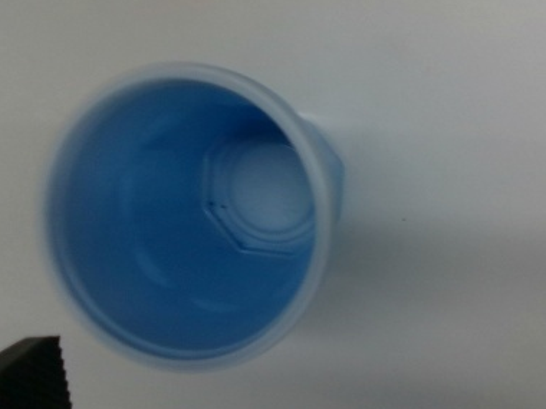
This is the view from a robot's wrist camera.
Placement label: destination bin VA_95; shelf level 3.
Prompt: Is the cup at (191, 215) more distant from the camera than 130 mm?
Response: Yes

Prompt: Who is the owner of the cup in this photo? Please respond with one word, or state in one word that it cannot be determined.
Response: Unknown

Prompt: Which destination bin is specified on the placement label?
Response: Bin VA_95.

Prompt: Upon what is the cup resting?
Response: On a pale, plain surface.

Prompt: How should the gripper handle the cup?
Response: It should grip the cup gently, as excessive force may deform its thin wall.

